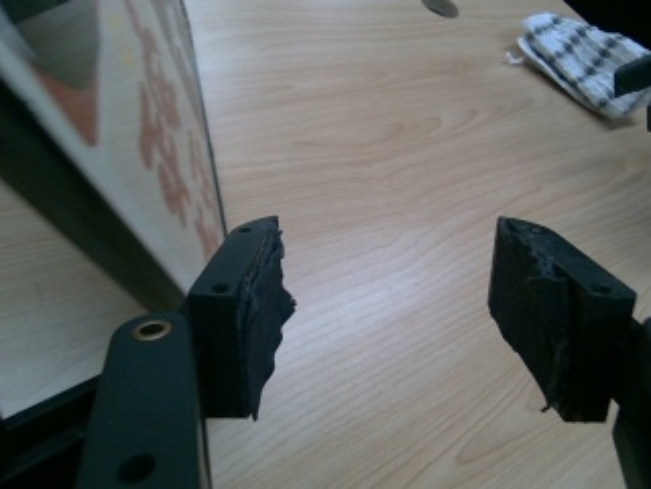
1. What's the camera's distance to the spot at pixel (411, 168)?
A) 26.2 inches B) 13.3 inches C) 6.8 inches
B)
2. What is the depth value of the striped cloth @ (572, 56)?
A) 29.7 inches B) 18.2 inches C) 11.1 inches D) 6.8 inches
B)
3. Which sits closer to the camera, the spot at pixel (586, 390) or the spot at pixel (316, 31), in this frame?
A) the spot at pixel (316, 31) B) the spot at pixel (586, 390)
B)
